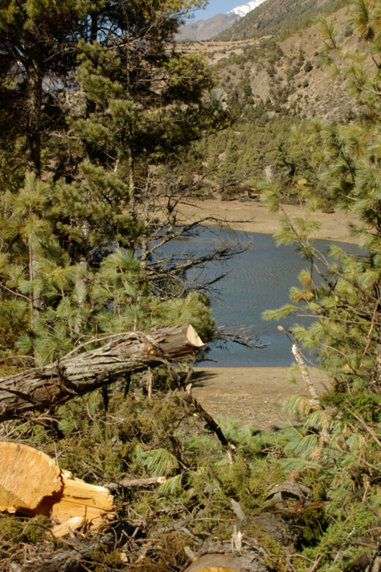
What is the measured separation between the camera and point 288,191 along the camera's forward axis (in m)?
5.83

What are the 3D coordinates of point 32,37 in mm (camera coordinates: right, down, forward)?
(-2317, -3649, 7423)

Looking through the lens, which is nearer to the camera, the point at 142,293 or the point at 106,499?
the point at 106,499

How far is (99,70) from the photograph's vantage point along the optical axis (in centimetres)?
741

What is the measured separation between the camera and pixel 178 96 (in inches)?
339

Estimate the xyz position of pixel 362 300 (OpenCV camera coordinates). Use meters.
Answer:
(1.75, 0.14, 5.12)

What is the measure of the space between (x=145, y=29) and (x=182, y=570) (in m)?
7.97

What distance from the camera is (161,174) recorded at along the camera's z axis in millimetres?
8907

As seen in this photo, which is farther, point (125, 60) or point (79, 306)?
point (125, 60)

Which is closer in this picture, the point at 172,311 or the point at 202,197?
the point at 172,311

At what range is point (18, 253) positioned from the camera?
5.58 m

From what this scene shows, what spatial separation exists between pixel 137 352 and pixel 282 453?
6.68 feet

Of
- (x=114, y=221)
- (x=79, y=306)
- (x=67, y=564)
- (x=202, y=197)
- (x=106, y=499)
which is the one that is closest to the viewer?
(x=67, y=564)

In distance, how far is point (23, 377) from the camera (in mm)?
3569

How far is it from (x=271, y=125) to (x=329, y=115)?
6625 millimetres

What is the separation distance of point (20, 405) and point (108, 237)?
4434 mm

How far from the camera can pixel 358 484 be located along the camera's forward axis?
3581 mm

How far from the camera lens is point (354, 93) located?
508 cm

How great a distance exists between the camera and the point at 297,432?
4.24 m

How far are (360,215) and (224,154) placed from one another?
36938 millimetres

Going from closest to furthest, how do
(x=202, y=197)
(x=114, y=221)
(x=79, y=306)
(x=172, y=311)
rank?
(x=172, y=311) < (x=79, y=306) < (x=114, y=221) < (x=202, y=197)

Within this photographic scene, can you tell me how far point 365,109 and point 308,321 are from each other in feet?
31.6

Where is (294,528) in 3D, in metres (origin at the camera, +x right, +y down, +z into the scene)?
(0.66, 1.53, 3.24)
